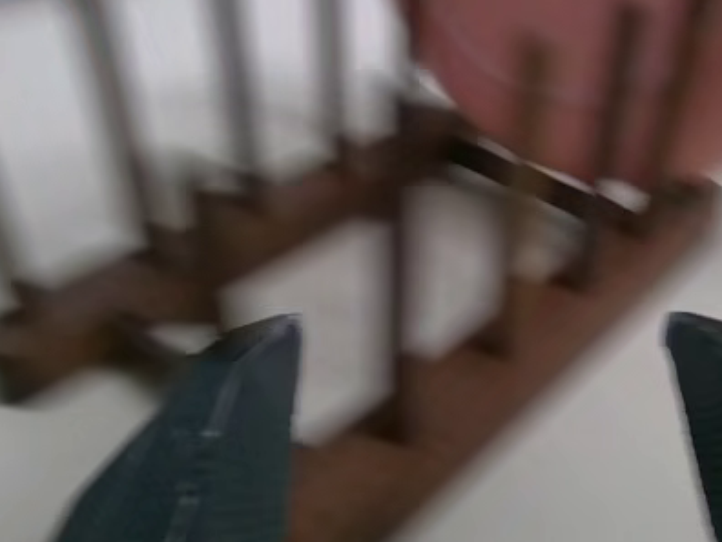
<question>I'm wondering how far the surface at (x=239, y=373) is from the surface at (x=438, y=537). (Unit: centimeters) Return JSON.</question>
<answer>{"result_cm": 9.4}</answer>
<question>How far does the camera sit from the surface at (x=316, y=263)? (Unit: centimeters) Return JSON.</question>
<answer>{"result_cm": 24.4}</answer>
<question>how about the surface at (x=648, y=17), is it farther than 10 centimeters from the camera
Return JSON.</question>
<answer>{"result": true}</answer>
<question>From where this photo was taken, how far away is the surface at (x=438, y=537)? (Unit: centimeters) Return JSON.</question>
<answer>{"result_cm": 15.6}</answer>
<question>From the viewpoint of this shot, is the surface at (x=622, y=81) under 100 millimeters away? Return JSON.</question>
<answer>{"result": false}</answer>
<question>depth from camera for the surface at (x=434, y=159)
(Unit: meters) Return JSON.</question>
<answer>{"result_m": 0.291}</answer>
